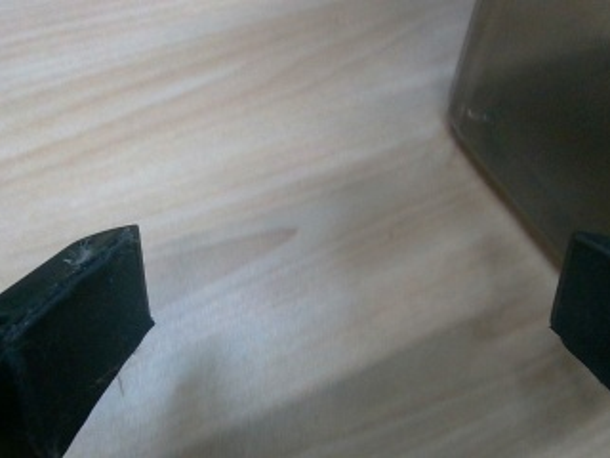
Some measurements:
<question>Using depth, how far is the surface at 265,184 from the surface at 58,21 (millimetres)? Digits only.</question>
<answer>132</answer>
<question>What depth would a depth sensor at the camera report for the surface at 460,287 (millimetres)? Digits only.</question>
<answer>129</answer>
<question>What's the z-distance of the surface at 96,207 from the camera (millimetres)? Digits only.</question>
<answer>139</answer>
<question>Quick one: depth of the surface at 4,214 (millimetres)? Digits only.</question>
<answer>136</answer>
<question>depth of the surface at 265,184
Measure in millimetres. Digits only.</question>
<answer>146</answer>
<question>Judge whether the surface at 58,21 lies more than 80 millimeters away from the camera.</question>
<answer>Yes.</answer>
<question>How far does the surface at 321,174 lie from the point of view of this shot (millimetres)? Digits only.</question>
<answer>149</answer>
